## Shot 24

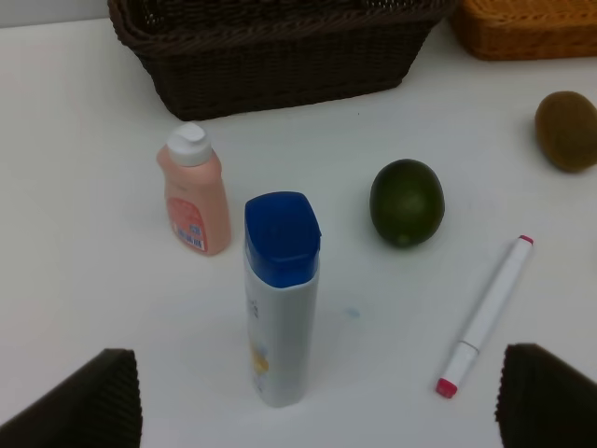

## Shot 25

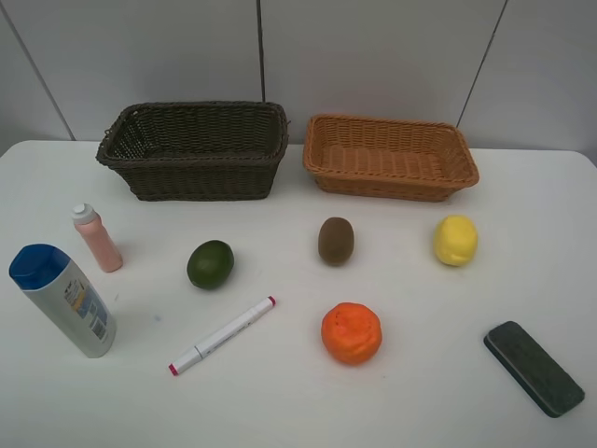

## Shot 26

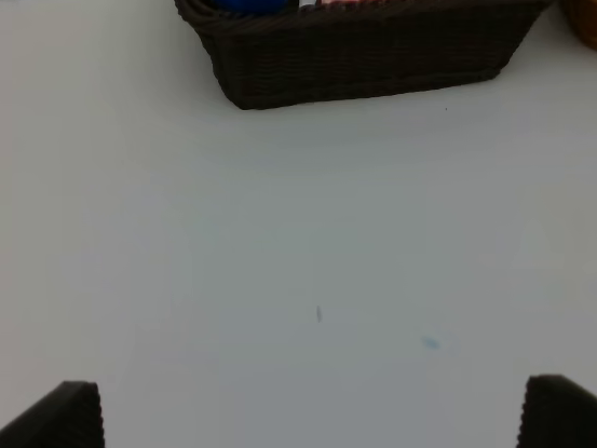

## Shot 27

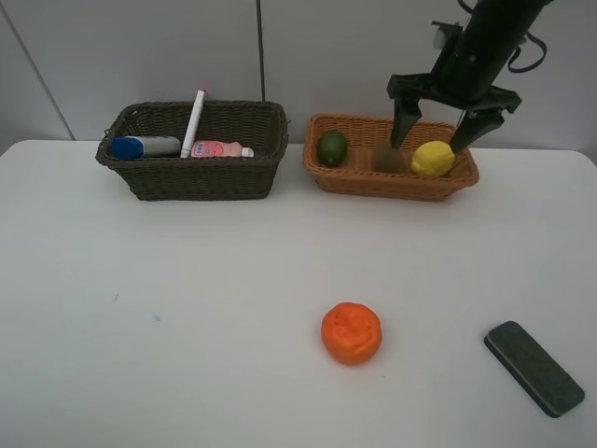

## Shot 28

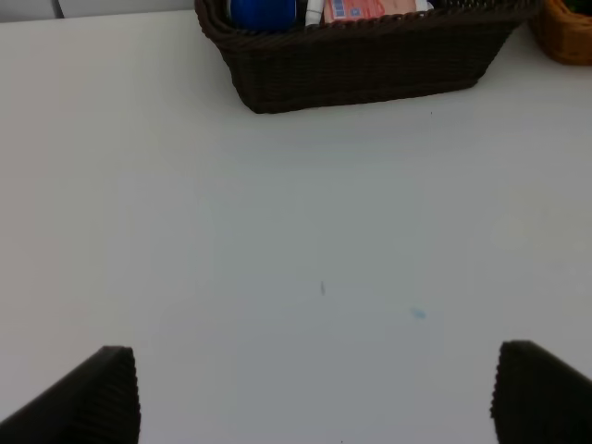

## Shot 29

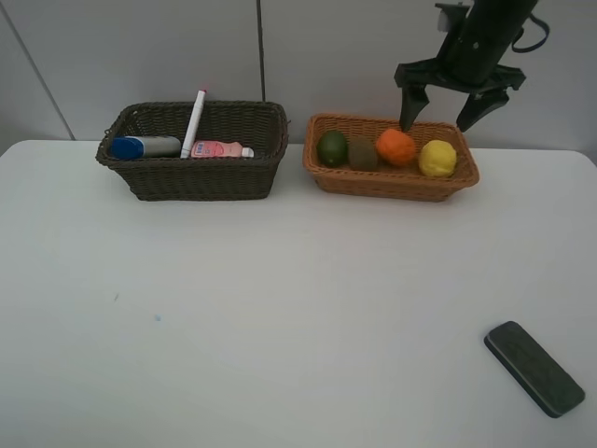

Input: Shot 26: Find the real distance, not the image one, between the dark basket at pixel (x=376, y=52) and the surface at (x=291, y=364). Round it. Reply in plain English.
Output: 24 centimeters or so.
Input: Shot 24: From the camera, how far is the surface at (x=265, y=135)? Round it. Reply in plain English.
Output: Roughly 46 centimeters from the viewpoint.
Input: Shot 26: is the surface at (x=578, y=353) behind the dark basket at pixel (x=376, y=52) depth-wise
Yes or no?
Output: no
